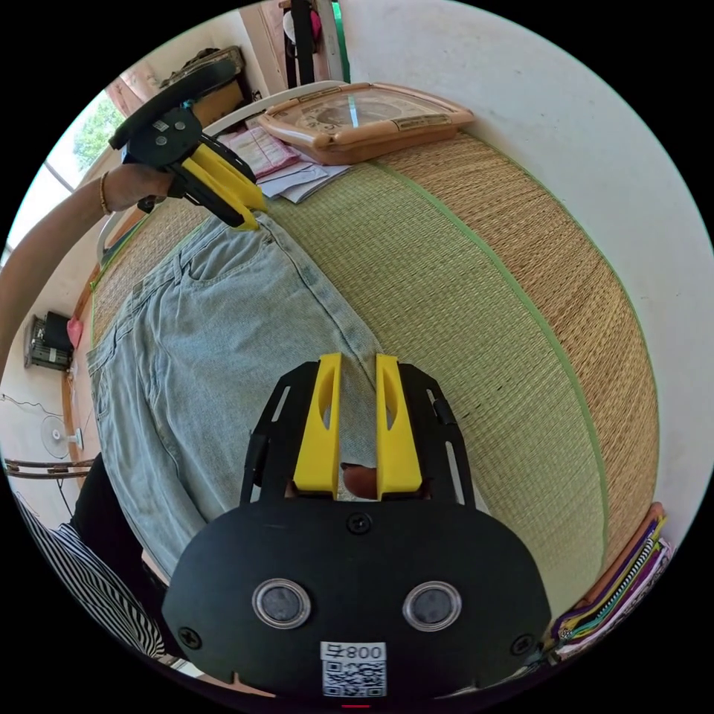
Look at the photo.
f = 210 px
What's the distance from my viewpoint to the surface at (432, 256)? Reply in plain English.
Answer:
It's 20.6 centimetres away.
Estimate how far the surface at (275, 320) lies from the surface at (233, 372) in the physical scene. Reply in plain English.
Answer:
Just about 7.3 centimetres.
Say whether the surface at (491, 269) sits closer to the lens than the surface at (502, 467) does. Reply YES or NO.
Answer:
NO
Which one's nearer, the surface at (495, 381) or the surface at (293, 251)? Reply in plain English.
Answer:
Going with the surface at (495, 381).
